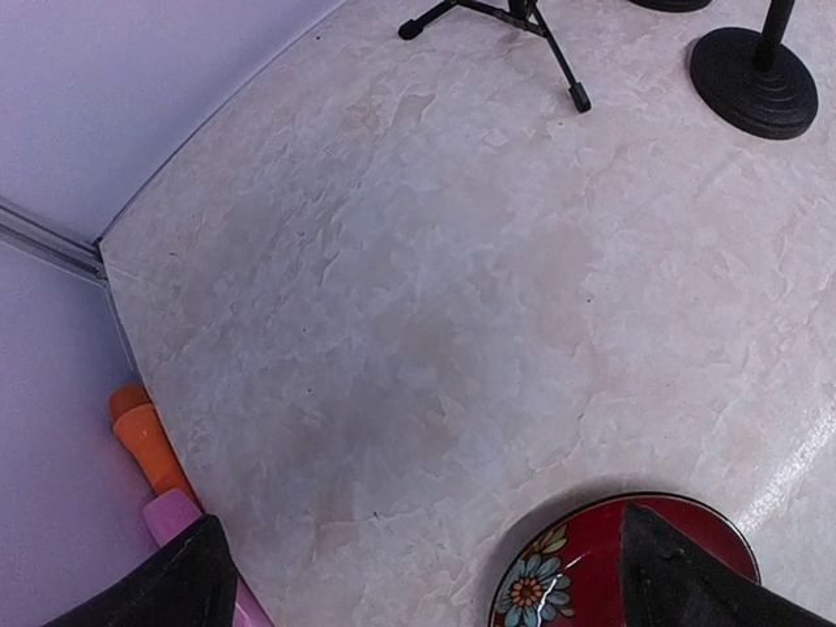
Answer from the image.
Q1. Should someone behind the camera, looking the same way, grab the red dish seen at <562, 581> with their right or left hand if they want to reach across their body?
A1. left

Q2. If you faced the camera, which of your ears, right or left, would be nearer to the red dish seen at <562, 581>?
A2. left

